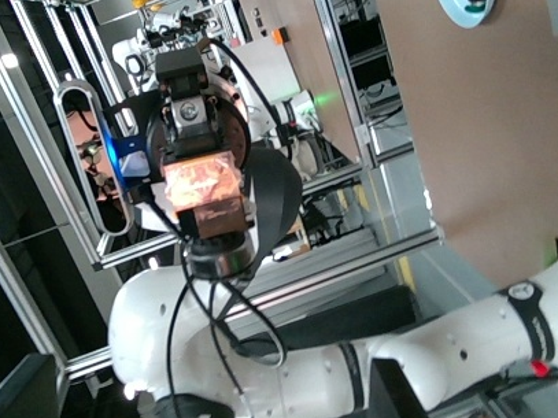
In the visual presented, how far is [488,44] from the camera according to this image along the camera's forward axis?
2.979ft

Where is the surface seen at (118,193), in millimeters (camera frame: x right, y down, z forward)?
(-123, -12, 401)

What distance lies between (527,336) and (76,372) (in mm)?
1264

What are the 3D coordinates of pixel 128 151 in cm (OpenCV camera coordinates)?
(-11.2, -4.3, 38.7)

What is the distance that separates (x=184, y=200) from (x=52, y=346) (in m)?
1.453

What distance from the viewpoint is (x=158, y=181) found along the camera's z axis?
398 millimetres

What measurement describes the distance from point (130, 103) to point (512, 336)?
0.710 m

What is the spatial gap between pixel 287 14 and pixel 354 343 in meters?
1.949

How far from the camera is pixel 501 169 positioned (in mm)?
1038

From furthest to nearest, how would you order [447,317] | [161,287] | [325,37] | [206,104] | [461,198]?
[325,37]
[461,198]
[447,317]
[161,287]
[206,104]

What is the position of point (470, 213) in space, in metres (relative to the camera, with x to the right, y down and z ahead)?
(0.447, 0.008, 1.263)

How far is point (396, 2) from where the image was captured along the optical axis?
3.961 feet

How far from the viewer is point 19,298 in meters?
1.449

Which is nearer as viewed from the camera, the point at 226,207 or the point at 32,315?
the point at 226,207

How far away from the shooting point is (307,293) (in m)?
1.558

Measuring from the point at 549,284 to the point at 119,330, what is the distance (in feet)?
2.168

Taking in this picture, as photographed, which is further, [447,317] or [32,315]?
[32,315]

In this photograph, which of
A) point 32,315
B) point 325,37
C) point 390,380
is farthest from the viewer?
point 325,37

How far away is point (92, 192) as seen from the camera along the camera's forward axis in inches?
15.52

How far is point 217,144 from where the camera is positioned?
26.0cm

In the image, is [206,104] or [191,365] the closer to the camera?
[206,104]

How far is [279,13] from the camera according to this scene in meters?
2.635

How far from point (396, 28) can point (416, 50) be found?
0.314 ft
